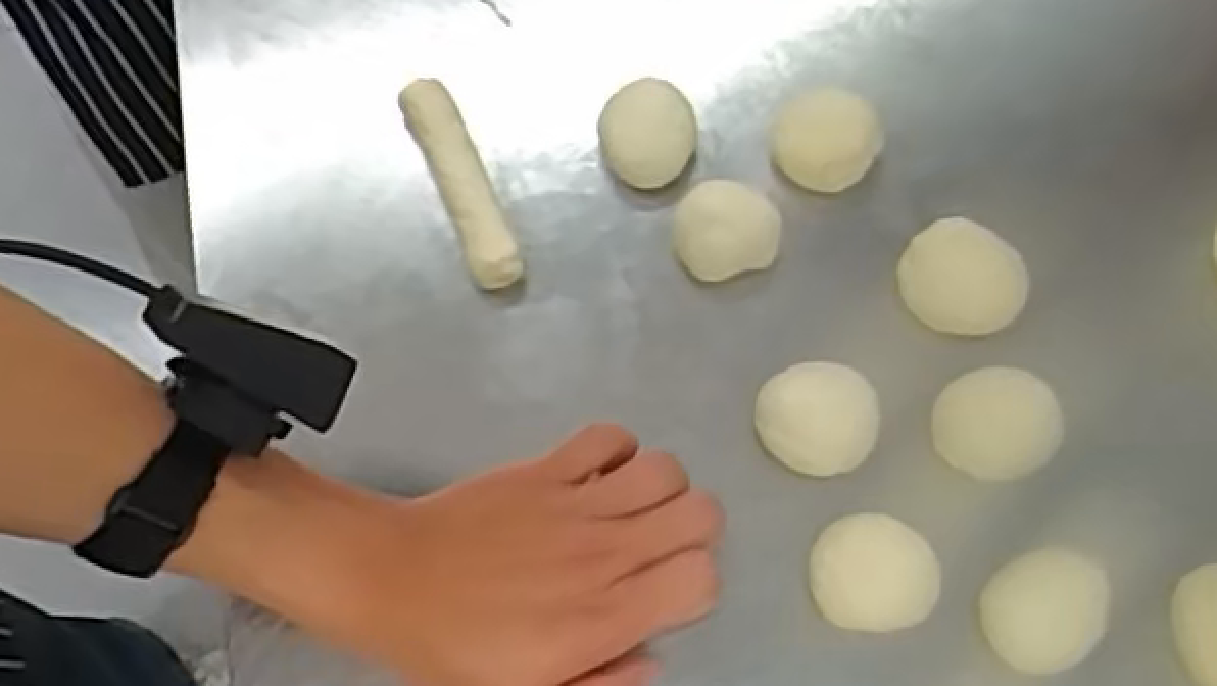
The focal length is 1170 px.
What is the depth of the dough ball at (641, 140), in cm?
55.8
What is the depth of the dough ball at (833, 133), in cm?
55.4
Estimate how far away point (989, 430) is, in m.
0.503
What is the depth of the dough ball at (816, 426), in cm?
51.5
